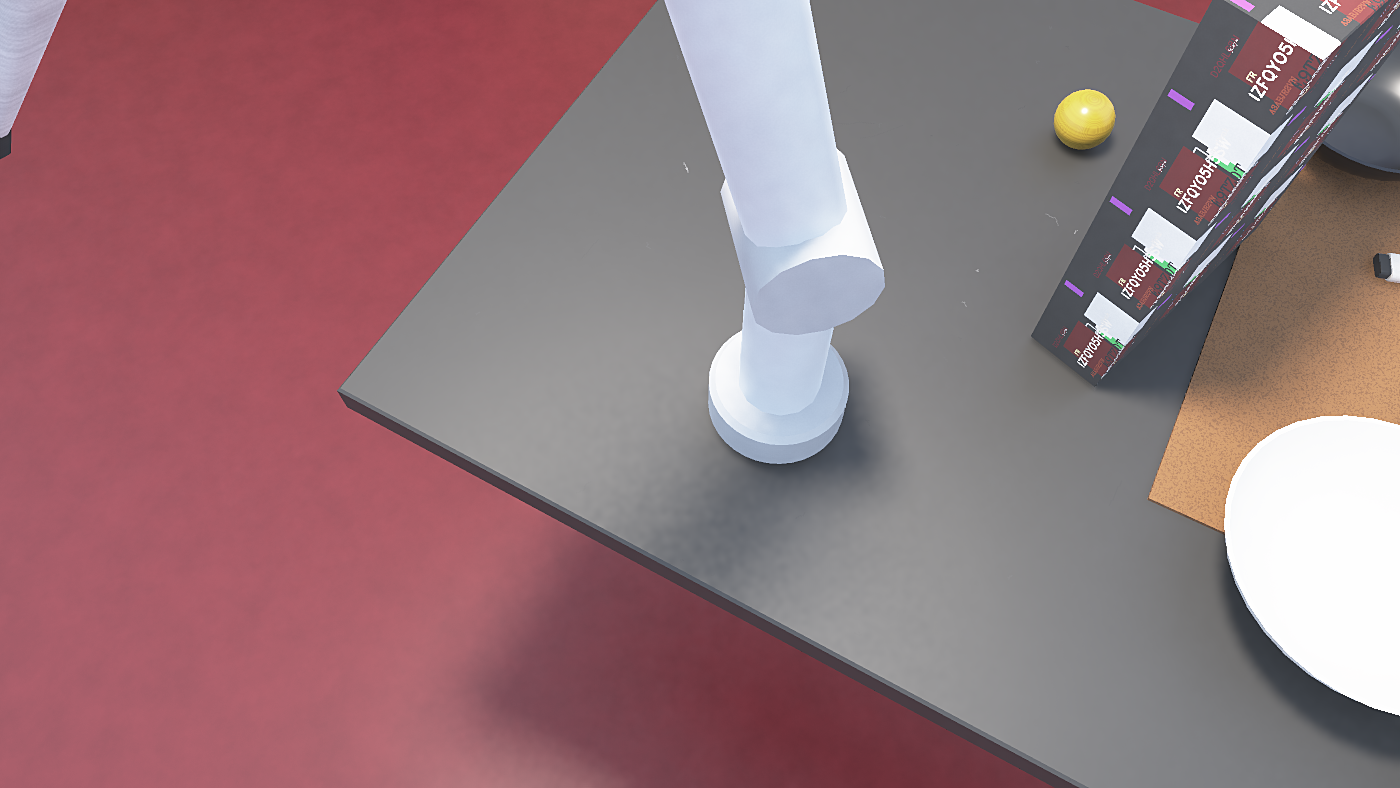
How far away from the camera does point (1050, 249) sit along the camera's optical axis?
0.746 metres

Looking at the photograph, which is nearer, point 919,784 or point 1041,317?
point 1041,317

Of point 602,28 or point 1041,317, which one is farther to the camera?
point 602,28

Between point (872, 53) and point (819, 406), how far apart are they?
34.5cm

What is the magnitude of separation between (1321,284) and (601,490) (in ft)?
1.699

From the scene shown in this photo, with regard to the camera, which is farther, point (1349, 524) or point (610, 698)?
point (610, 698)

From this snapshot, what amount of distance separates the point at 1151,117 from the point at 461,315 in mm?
441

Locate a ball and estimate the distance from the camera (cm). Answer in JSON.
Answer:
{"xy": [1084, 119], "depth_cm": 75.7}

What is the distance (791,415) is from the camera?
64.1 cm

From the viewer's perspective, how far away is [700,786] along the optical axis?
52.40 inches

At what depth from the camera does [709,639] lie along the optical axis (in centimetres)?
142.1

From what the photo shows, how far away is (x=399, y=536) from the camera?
1488mm

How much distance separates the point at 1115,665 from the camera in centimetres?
60.5

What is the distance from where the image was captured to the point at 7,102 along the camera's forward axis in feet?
1.182

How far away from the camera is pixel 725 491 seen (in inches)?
25.79

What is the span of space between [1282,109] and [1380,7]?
0.056 meters

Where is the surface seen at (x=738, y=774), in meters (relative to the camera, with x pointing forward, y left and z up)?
(1.338, -0.049, -0.485)

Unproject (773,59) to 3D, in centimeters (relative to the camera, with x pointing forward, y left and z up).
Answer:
(38.4, -2.7, 12.2)
